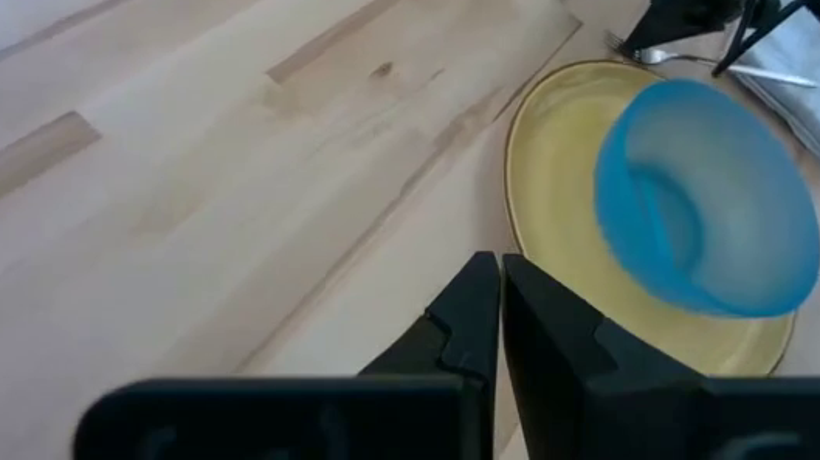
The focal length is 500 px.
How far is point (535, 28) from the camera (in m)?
0.468
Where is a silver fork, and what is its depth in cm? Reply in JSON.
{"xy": [651, 56], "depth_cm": 51.5}
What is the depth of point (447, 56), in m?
0.414
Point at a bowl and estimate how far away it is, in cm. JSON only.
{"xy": [702, 197], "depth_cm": 42.4}
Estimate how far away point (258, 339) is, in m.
0.281
